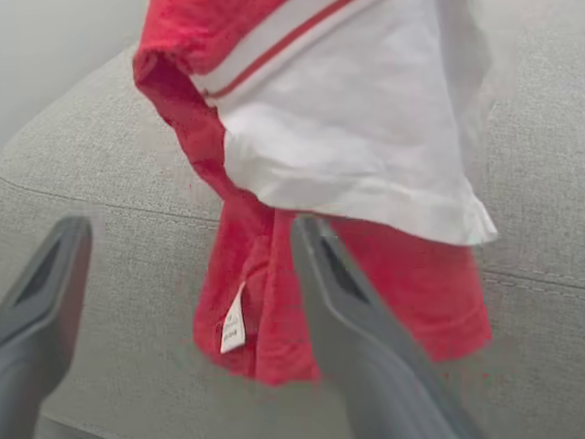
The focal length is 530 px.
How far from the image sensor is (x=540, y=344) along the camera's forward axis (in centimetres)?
27.6

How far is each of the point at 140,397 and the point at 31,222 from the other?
0.147m

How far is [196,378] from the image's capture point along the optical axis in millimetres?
340

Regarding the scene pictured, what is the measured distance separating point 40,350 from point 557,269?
0.263 meters

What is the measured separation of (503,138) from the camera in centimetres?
33.4

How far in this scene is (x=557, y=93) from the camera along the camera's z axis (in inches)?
14.79

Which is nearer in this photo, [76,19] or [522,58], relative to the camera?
[522,58]

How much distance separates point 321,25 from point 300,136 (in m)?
0.038

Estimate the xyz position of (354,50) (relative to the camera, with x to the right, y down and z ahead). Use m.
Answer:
(0.021, -0.057, 0.181)

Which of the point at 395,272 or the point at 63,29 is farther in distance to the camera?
the point at 63,29

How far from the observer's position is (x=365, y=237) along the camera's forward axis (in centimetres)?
20.7

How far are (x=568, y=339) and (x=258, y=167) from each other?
184mm

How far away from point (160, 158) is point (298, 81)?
179 millimetres

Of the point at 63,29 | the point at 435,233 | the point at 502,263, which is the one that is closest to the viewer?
the point at 435,233

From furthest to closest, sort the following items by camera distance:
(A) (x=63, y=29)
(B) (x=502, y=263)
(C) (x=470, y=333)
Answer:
(A) (x=63, y=29) → (B) (x=502, y=263) → (C) (x=470, y=333)

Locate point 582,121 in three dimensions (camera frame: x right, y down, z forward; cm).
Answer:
(17.8, -6.1, 34.9)

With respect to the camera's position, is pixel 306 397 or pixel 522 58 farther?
pixel 522 58

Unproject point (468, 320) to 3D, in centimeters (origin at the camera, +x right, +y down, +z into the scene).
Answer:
(7.1, 4.1, 22.8)

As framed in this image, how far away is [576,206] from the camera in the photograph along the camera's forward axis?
0.973 ft

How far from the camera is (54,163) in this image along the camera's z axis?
1.155ft

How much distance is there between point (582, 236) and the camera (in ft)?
0.937

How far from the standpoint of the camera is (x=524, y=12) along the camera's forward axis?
518 millimetres

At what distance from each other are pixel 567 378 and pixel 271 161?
19.3cm
